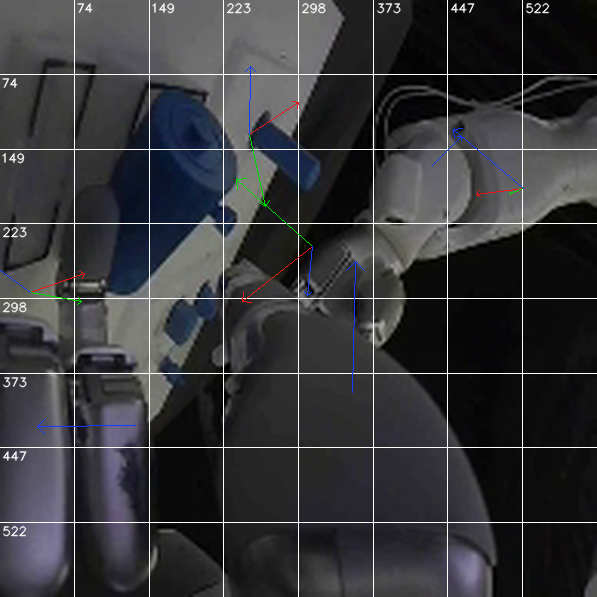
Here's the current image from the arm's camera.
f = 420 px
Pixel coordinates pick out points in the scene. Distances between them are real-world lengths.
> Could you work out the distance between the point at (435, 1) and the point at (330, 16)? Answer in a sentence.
The vector from the point at (435, 1) to the point at (330, 16) has a length of 46.4 in.
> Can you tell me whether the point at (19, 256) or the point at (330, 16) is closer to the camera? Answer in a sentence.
For the point at (19, 256) versus the point at (330, 16), closer to the camera is the point at (19, 256).
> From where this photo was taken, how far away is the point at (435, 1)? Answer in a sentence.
From the viewpoint of this photo, the point at (435, 1) is 47.6 in away.
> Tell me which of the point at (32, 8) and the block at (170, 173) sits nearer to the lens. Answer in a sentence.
The point at (32, 8) and the block at (170, 173) differ in depth, and the closer of them is the point at (32, 8).
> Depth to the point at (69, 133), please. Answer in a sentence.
The point at (69, 133) appears at a camera distance of 3.9 in.
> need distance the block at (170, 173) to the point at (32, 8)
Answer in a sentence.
The real-world distance between the block at (170, 173) and the point at (32, 8) is approximately 2.1 in.
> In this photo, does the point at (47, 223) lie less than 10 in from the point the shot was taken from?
yes
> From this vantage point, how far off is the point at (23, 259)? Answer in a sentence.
The z-distance from the camera to the point at (23, 259) is 4.2 in.
